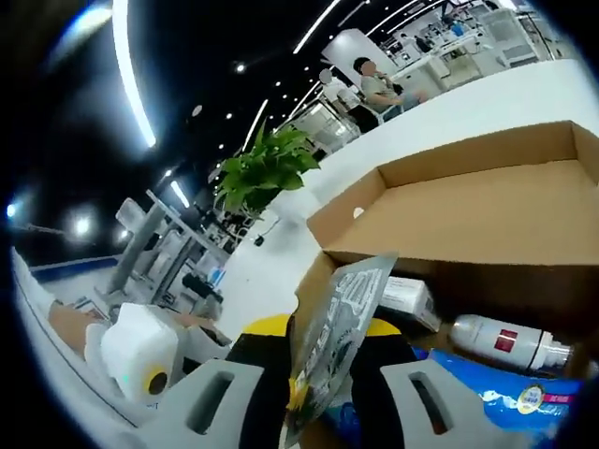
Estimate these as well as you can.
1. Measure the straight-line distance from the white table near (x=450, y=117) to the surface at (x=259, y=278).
approx 759 mm
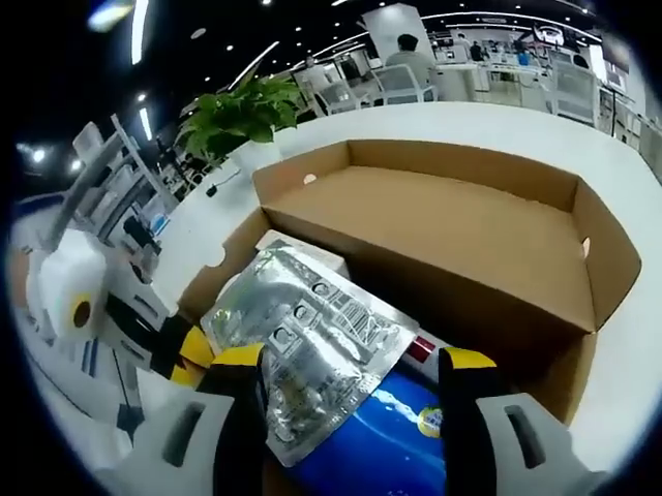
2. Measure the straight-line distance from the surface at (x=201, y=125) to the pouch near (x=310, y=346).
approx 609 mm
